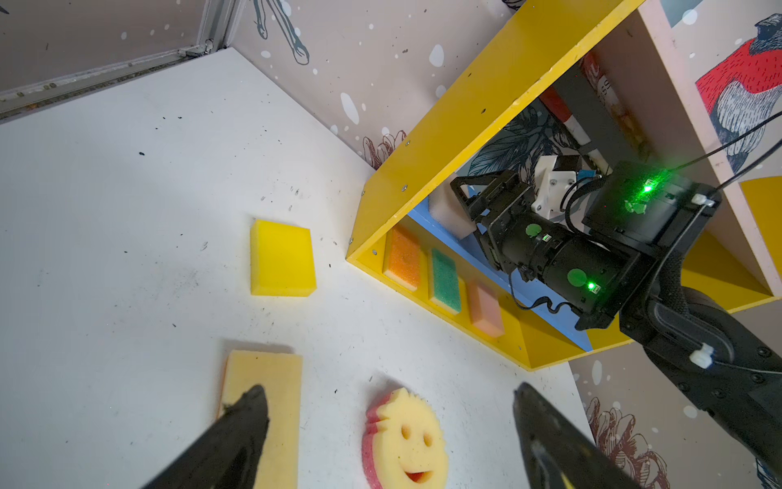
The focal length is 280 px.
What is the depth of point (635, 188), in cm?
22.0
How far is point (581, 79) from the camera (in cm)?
37.8
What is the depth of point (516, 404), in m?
0.09
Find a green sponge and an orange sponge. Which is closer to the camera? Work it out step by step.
Green sponge: at (444, 276), depth ~ 54.3 cm
Orange sponge: at (405, 258), depth ~ 48.5 cm
Comparison: 48.5 < 54.3
Closer: orange sponge
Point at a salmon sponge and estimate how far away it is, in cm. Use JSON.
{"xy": [486, 309], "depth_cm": 56.4}
